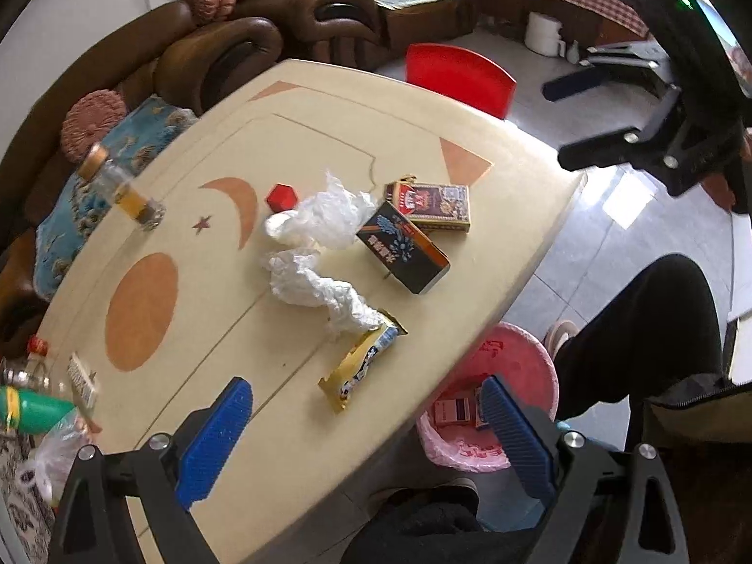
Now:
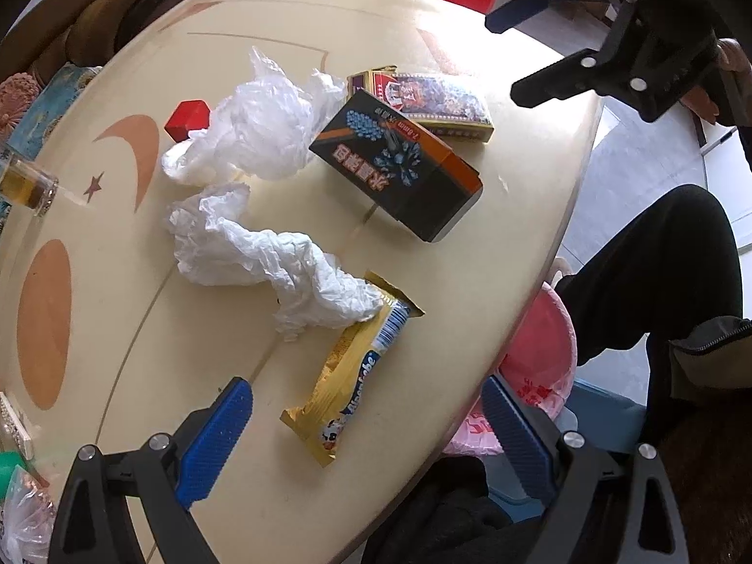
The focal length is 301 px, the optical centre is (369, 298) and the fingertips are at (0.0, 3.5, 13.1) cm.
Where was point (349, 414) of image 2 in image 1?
[357, 379]
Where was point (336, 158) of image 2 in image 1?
[370, 242]
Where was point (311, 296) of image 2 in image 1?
[347, 316]
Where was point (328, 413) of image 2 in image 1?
[345, 377]
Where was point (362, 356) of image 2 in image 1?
[368, 348]
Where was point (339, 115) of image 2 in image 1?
[373, 217]
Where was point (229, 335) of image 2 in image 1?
[296, 334]
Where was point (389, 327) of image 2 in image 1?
[385, 336]
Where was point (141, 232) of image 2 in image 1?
[243, 264]
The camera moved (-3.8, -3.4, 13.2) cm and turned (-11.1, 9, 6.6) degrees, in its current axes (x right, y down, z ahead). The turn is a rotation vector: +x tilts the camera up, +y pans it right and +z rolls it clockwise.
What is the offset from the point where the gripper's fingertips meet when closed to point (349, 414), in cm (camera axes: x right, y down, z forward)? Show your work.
In image 1: (357, 379)
Lens distortion: small
Without the rotation = (357, 379) rotated by (11.1, -9, -6.6) degrees = (316, 323)
Shift in y = 323 - 414 = -91 px
Pixels from centre = 323 - 298 = 25 px
Depth = (focal length * move down - pixels from centre * move ahead) / shift = (301 * (-3.4) - 25 * 13.2) / (-91) = (-1023.4 - 330) / (-91) = -1353.4 / (-91) = 14.9 cm
Right of the camera: about -1.1 cm
Down from the camera: about 6.0 cm
From the fingertips = (right, down, depth) - fingertips = (-1.1, 6.0, 14.9) - (0.0, 3.5, 13.1) = (-1.1, 2.5, 1.8) cm
Between the fingers? no
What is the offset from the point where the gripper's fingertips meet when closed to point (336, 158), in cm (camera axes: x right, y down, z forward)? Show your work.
In image 1: (370, 242)
Lens distortion: too large to triangulate
Depth: about 15.9 cm
Right of the camera: about -1.9 cm
Down from the camera: about -8.1 cm
From the fingertips = (right, down, depth) - fingertips = (-1.9, -8.1, 15.9) - (0.0, 3.5, 13.1) = (-1.9, -11.6, 2.8) cm
Between the fingers? no
